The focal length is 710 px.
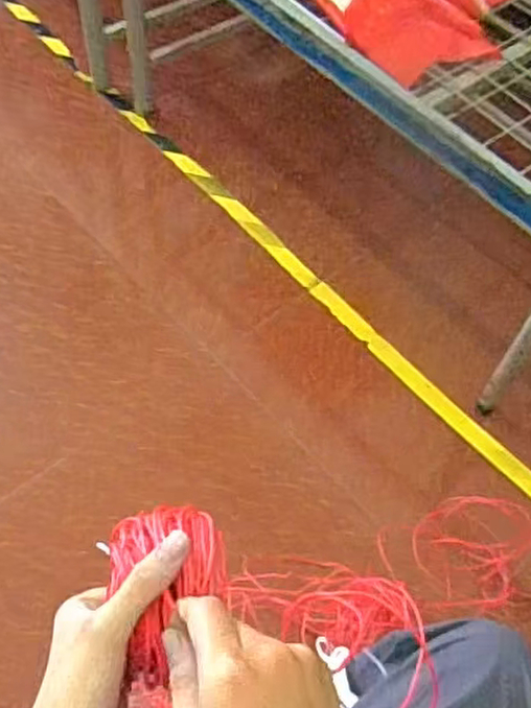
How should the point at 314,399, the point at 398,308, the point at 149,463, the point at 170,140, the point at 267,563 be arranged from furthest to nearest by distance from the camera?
the point at 170,140, the point at 398,308, the point at 314,399, the point at 149,463, the point at 267,563

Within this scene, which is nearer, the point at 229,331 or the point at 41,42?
the point at 229,331

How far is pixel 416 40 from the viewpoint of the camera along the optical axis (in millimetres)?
1062

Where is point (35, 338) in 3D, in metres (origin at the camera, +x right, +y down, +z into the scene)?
(-0.403, -0.025, 1.281)

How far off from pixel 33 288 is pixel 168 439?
1.379 ft

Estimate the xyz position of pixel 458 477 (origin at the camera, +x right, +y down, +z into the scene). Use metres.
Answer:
(0.334, 0.215, 1.215)

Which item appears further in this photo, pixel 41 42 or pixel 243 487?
pixel 41 42

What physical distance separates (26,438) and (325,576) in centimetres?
51.9

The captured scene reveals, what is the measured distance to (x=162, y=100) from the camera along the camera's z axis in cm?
158.4

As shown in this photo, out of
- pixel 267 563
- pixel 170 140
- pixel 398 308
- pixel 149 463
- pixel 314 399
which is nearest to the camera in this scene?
pixel 267 563

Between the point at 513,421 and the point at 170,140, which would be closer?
the point at 513,421

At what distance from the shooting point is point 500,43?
109.6 centimetres

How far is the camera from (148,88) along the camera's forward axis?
5.142ft

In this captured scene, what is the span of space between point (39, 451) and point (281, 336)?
0.459 meters

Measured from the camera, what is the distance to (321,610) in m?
0.939

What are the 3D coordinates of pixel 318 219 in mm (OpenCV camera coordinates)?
(114, -286, 1534)

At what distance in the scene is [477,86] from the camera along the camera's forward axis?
3.373 ft

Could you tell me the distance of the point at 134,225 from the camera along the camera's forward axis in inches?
58.76

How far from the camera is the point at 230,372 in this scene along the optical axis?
4.146 feet

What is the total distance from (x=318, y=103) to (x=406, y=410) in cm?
74.5

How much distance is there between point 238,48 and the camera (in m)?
1.586

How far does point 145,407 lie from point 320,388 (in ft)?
0.998

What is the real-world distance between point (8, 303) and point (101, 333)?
0.180 m
